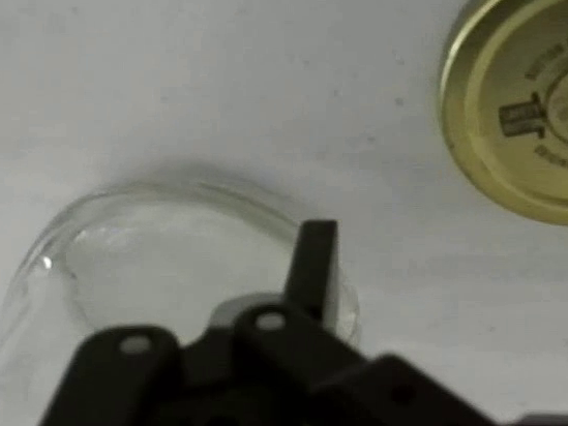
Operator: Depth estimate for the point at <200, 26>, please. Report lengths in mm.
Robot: 166 mm
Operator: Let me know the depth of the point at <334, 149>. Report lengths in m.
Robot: 0.180 m
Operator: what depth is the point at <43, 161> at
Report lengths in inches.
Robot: 7.8 in
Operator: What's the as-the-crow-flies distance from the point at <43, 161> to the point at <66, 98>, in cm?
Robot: 2.1 cm
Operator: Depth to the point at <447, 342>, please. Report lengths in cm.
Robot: 21.5 cm
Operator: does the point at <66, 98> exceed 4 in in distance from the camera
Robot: Yes
